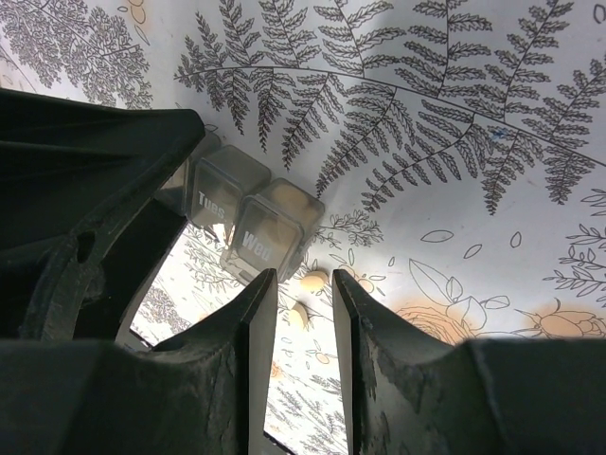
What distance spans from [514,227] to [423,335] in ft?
0.21

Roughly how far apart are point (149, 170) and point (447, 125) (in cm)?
10.1

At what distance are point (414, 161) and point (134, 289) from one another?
4.86 inches

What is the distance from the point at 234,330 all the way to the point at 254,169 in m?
0.09

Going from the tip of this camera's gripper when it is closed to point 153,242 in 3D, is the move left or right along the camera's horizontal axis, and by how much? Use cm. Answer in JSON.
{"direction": "left", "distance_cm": 6.9}

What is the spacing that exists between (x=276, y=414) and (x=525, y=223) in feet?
0.87

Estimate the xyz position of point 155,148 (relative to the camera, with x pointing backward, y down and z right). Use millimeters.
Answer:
(-138, -31, -56)

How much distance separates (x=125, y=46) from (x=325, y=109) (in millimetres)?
105

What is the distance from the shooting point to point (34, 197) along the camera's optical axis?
0.11 meters

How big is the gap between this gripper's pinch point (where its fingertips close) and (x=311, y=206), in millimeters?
31

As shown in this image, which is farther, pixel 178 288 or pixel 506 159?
pixel 178 288

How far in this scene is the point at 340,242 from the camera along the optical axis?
166 mm

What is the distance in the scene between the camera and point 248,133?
15.9 centimetres

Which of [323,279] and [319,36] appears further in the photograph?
[323,279]

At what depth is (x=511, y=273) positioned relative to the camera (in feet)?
0.43

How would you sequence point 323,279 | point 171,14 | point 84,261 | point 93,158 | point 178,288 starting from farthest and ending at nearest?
point 178,288
point 323,279
point 171,14
point 93,158
point 84,261

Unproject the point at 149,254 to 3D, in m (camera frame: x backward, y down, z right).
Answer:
(-0.166, 0.010, -0.071)

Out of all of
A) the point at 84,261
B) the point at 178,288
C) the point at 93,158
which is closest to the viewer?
the point at 84,261

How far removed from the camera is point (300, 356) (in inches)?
9.37

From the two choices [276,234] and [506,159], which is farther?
[276,234]

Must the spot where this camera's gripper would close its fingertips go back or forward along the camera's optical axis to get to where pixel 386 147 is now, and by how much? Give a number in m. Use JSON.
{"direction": "back", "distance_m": 0.019}

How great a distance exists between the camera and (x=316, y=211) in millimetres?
157

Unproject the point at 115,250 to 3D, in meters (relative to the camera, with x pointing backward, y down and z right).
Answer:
(-0.163, 0.009, -0.085)

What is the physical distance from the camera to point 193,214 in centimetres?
17.2

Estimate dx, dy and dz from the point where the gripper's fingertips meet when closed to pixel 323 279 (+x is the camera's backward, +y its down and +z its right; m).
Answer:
(-0.031, 0.004, 0.010)

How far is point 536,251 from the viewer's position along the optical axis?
12.2 cm

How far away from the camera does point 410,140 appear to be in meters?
0.12
